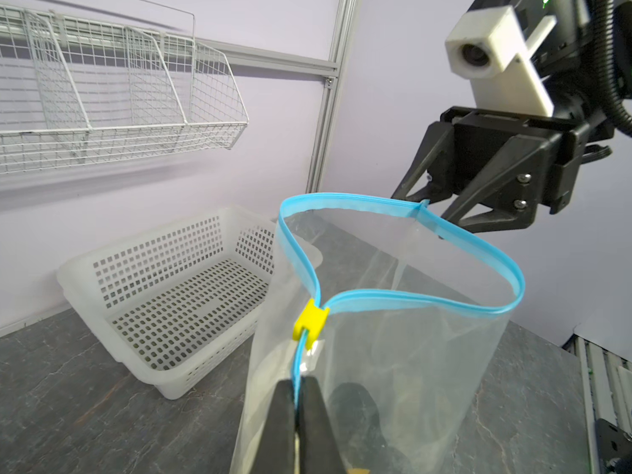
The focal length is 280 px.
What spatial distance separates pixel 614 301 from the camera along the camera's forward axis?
636 mm

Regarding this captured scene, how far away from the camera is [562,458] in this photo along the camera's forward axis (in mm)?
434

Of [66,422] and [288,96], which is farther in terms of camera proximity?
[288,96]

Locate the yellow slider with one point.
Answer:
[311,321]

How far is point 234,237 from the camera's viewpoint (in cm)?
62.7

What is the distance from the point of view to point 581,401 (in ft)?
1.74

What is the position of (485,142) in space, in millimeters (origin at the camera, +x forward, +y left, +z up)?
(229, -127, 67)

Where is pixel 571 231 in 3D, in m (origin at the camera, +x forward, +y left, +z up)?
(0.639, -0.520, 0.010)

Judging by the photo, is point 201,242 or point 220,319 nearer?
point 220,319

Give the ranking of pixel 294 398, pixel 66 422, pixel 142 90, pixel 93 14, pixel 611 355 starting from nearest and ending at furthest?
pixel 294 398 < pixel 66 422 < pixel 93 14 < pixel 142 90 < pixel 611 355

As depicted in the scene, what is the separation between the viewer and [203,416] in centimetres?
36.0

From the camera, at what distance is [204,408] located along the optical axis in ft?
1.21

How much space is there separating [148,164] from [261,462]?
55.2 cm

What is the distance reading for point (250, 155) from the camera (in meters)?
0.69

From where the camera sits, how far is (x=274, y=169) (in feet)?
2.56

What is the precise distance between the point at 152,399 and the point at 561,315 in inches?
32.51

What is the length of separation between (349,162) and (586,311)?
0.62 meters

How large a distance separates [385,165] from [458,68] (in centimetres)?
61.0
